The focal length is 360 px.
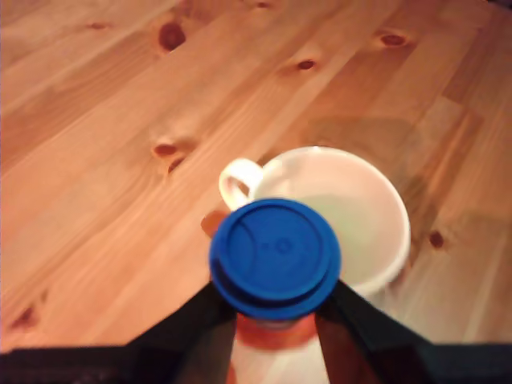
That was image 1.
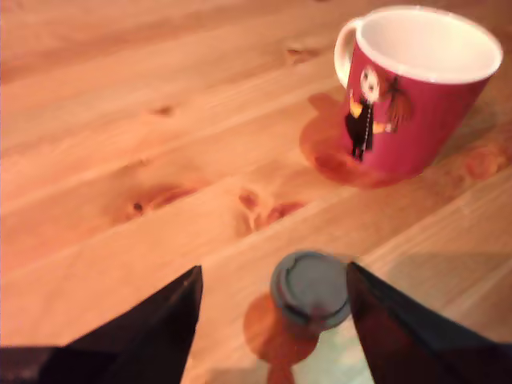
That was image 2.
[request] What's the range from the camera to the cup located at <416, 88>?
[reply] approx. 19.3 centimeters
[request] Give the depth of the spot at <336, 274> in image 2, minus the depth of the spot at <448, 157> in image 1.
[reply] -15.4 centimeters
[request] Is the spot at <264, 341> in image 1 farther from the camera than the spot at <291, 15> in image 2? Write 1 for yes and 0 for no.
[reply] 0
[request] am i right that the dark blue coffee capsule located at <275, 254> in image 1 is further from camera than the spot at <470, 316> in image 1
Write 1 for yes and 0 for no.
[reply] 0
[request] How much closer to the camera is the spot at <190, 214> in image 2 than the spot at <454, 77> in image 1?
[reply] 13.9 centimeters
